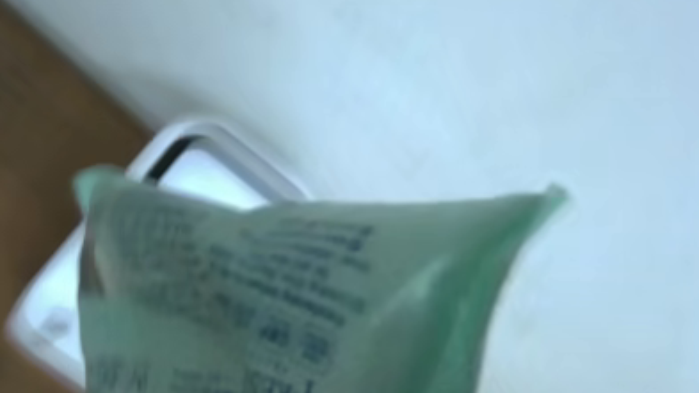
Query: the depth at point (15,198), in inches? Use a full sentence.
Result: The estimated depth of point (15,198) from the camera is 12 inches.
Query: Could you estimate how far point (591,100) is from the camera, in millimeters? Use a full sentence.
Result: Measured from the camera, point (591,100) is 232 millimeters away.
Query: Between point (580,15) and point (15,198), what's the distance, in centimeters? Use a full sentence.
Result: A string stretched from point (580,15) to point (15,198) would measure 28 centimeters.
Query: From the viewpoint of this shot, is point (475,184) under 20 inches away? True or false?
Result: true
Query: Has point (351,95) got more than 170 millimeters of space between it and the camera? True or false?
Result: true
